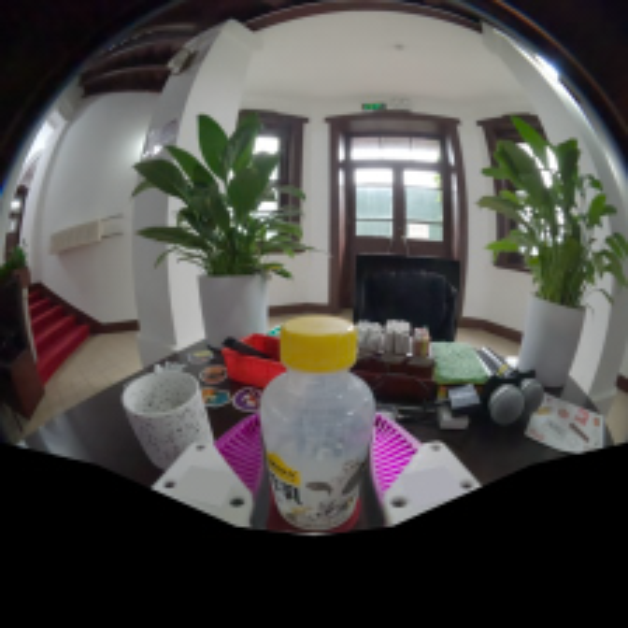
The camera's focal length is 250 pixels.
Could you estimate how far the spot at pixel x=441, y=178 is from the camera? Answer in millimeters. 2707 millimeters.
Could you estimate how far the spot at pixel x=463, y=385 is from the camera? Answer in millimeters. 288 millimeters.
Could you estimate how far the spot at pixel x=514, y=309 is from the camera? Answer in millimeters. 2236 millimeters.
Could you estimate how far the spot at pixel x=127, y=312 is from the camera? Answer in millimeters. 2506 millimeters.
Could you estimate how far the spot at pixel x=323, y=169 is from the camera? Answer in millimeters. 2966 millimeters.
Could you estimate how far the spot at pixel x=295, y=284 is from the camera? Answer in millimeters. 3506 millimeters.
